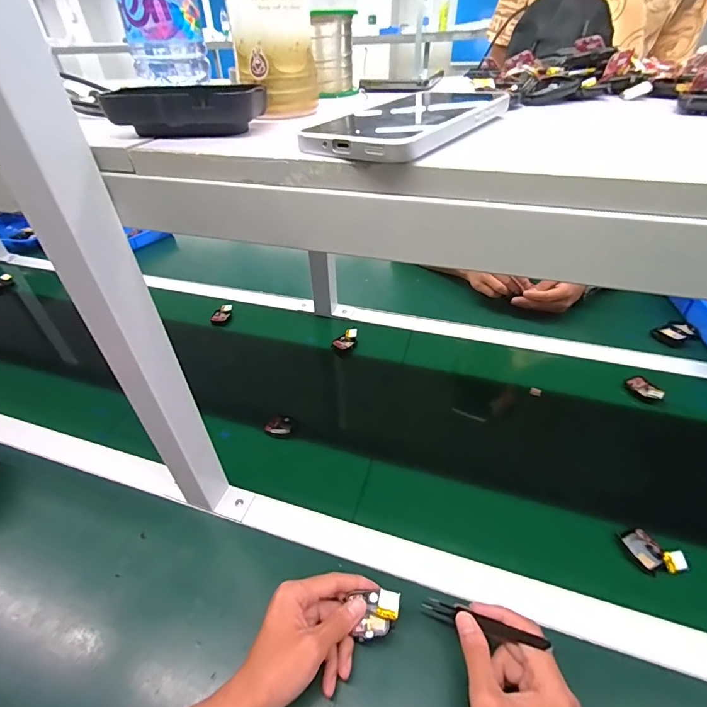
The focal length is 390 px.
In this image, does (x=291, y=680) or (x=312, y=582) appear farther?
(x=312, y=582)

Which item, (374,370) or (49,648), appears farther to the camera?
(374,370)

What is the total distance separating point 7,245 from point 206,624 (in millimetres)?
1169

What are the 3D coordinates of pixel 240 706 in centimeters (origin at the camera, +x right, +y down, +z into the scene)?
(-9.0, 28.0, 32.1)

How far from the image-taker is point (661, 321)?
0.731 metres

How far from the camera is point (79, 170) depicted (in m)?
0.252

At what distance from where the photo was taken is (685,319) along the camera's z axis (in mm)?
739

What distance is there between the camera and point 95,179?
0.863ft

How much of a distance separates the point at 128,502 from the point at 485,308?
2.404 feet

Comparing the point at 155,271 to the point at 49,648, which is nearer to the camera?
the point at 49,648

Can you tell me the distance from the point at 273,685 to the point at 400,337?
1.785 feet

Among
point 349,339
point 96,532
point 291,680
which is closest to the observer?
point 291,680

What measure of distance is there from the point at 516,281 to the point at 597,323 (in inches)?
7.21

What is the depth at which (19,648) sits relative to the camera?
0.398m

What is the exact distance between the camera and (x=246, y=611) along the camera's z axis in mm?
413

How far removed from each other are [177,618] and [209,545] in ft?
0.232

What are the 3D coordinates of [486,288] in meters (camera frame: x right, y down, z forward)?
(0.267, -0.133, 0.786)

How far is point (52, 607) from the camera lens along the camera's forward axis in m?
0.425

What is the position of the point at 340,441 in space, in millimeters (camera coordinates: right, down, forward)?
(-33, 213, 972)

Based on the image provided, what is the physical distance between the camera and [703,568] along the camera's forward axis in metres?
0.438

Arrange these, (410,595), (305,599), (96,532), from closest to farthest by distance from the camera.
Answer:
(305,599)
(410,595)
(96,532)

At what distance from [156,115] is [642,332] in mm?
833

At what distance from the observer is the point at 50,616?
0.418m
